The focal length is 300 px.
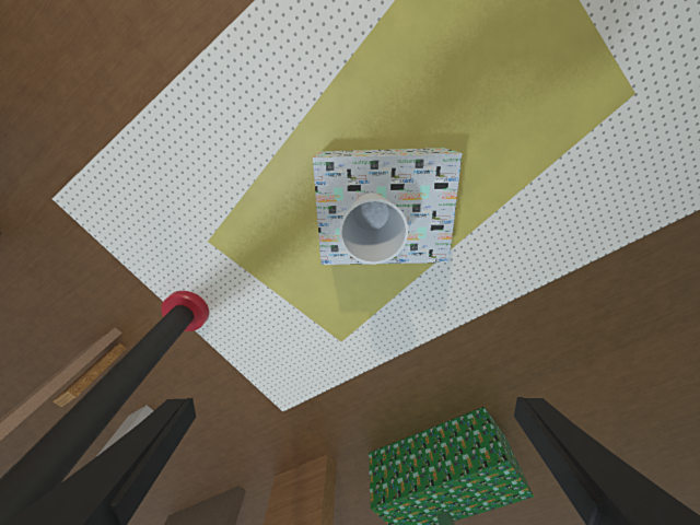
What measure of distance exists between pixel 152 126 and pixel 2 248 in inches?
70.02

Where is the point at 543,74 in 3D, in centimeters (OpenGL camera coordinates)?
(28.2, 27.4, -43.6)

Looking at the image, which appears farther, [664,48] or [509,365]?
[509,365]

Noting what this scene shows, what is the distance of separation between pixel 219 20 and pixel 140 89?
420 millimetres

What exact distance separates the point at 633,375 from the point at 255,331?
2.234 meters

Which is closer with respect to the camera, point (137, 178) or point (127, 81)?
point (137, 178)

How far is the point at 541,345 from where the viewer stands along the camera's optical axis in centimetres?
167.6

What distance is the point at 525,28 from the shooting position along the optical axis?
1.357ft

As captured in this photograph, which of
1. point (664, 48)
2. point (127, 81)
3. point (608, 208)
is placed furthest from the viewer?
point (127, 81)

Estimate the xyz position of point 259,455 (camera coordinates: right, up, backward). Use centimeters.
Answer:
(-65.3, -139.8, -216.2)

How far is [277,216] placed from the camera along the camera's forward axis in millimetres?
536

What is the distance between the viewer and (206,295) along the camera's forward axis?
612 millimetres

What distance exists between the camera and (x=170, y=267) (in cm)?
58.6

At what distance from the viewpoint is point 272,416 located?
198.2cm

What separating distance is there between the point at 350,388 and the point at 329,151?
66.12 inches

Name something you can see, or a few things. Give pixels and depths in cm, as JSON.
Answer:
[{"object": "cup", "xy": [373, 230], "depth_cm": 43.8}, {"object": "box", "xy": [398, 183], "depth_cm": 41.3}]

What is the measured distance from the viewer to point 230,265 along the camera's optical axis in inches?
22.86

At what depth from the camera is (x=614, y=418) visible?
190.6cm
